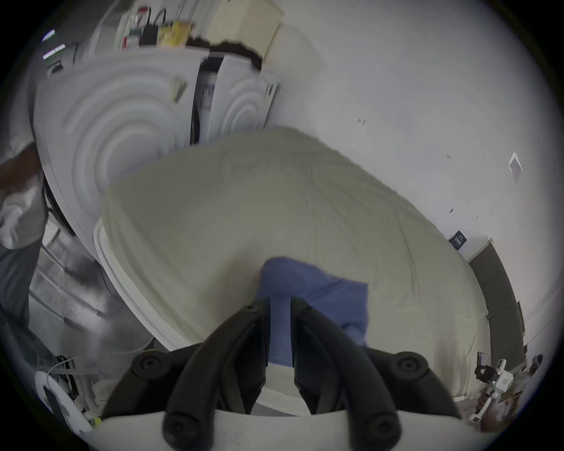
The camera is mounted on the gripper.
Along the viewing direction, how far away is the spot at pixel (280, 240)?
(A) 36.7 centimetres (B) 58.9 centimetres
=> A
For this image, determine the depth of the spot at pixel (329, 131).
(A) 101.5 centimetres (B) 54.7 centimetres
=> A
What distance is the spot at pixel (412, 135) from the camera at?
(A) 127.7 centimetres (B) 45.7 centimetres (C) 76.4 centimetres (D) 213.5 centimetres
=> C
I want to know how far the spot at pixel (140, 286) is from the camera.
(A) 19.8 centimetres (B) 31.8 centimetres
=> A
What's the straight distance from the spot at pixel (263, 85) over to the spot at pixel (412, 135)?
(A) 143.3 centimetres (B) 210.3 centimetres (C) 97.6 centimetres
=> C
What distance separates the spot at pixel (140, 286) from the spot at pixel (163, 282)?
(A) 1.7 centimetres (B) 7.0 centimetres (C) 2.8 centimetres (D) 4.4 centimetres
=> D
